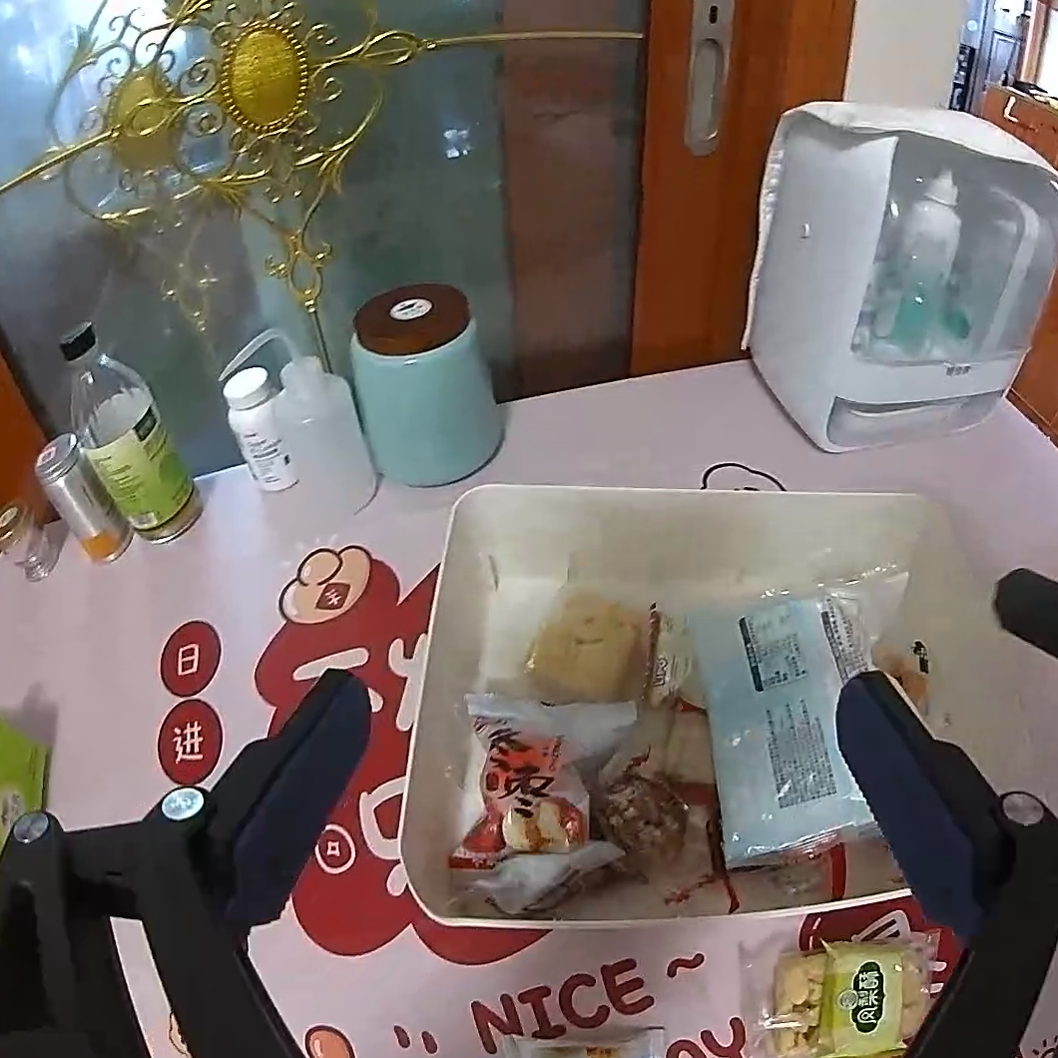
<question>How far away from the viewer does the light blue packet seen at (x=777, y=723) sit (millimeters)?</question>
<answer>296 mm</answer>
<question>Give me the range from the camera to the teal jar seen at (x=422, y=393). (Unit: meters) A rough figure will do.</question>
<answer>0.42 m</answer>
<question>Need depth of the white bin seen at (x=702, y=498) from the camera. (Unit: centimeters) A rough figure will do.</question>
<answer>37 cm</answer>
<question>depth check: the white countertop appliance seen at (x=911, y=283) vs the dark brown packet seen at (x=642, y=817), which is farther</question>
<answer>the white countertop appliance</answer>
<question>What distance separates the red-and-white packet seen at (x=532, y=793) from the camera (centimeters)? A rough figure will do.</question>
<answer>27 cm</answer>
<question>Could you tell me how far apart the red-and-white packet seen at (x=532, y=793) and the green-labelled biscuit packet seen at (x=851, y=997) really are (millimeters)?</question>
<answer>191 mm</answer>
